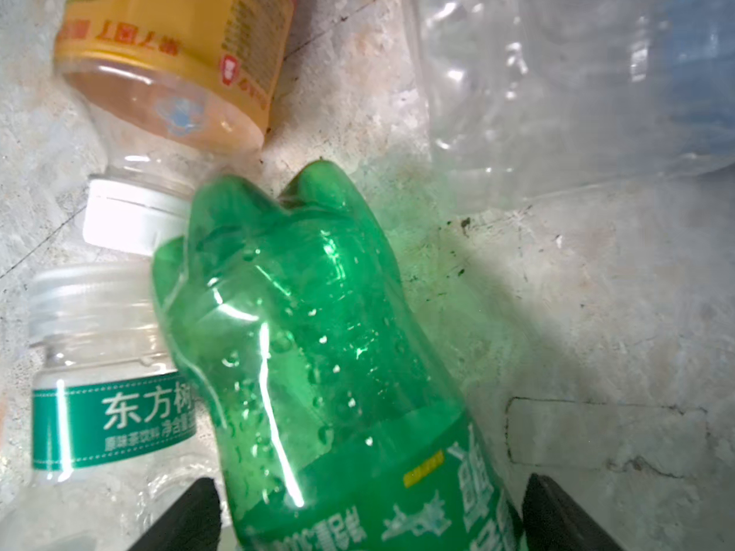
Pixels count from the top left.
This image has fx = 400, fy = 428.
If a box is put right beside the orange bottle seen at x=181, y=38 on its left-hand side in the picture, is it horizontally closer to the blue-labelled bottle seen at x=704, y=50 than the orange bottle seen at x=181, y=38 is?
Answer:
No.
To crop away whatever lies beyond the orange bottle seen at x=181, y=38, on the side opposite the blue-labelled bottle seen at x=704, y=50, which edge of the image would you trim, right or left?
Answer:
Left.
